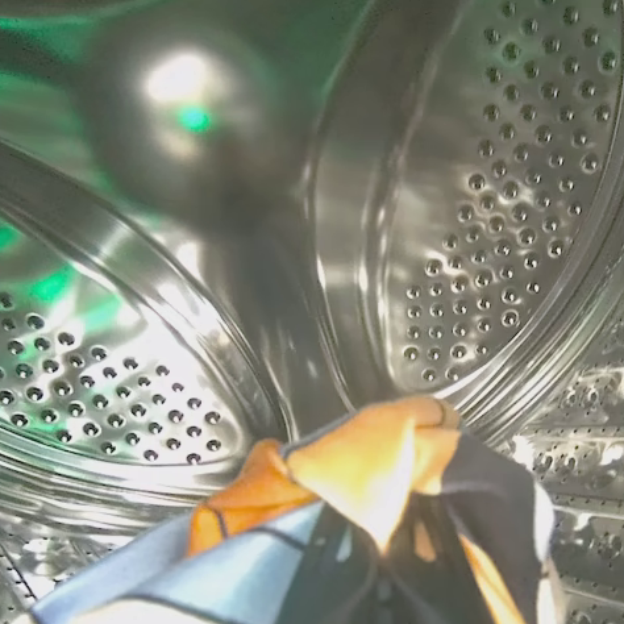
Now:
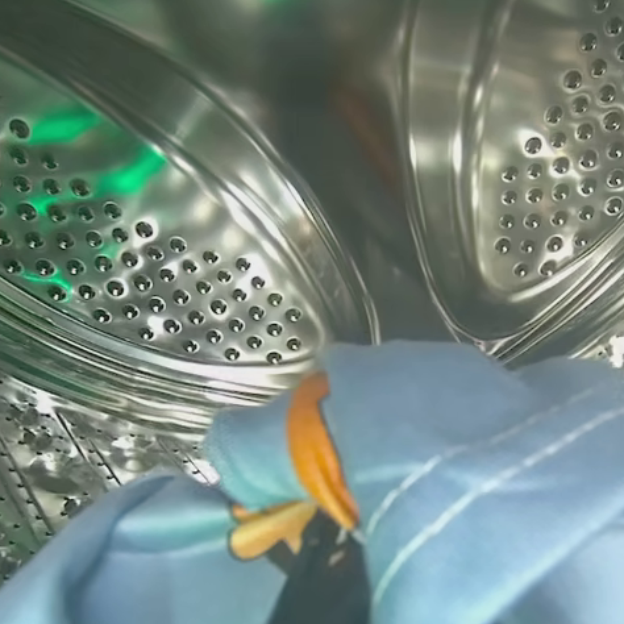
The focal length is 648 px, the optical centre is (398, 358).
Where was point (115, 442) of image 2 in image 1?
[26, 546]
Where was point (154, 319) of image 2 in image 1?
[73, 422]
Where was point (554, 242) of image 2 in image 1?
[458, 350]
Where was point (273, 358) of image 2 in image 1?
[192, 459]
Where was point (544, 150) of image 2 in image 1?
[444, 270]
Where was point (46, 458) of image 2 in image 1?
out of view
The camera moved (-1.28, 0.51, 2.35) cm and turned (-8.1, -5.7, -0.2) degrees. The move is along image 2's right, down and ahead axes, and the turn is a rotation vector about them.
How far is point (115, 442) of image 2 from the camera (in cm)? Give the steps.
In image 1: (26, 546)
Lens distortion: small
With the camera's turn undone = (26, 546) rotated by (8.1, 5.7, 0.2) degrees = (116, 442)
Shift in x = 116 - 115 = 1 px, too small to triangulate
Estimated depth ~ 36.5 cm
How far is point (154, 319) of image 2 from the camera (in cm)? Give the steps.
In image 1: (73, 422)
Lens distortion: small
With the camera's turn undone = (73, 422) rotated by (8.1, 5.7, 0.2) degrees = (151, 328)
Shift in y = 328 - 319 = 9 px, too small to triangulate
Estimated depth ~ 37.4 cm
